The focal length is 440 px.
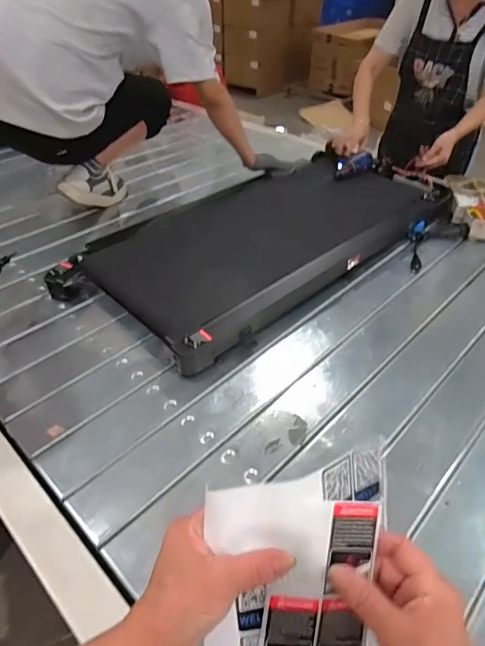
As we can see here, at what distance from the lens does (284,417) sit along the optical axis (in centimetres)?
79.3

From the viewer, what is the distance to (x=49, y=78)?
1.084 metres

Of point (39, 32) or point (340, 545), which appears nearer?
point (340, 545)

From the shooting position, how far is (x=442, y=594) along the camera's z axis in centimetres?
28.1

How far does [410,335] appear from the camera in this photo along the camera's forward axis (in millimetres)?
972

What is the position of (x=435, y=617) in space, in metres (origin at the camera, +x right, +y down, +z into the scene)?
(0.118, 0.180, 0.271)

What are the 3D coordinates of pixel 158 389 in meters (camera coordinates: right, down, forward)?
(-0.160, 0.127, 0.842)

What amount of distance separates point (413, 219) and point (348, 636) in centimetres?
121.2

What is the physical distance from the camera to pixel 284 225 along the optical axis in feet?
4.156

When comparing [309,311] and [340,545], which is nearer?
[340,545]

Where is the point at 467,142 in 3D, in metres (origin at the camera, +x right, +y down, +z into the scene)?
(0.802, -0.643, 1.579)

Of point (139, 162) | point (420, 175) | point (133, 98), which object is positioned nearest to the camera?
point (133, 98)

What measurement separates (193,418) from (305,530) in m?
0.504

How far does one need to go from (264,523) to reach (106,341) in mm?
728

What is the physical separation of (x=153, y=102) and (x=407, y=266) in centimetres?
93.4

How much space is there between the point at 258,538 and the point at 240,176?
146.7 centimetres

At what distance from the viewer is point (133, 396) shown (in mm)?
827

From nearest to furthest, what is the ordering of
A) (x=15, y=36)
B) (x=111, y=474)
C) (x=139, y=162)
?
1. (x=111, y=474)
2. (x=15, y=36)
3. (x=139, y=162)

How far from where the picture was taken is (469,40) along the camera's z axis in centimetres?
142.8

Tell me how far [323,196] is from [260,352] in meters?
0.664

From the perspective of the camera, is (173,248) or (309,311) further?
(173,248)

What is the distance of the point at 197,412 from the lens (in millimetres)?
802

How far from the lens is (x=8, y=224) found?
1.437m
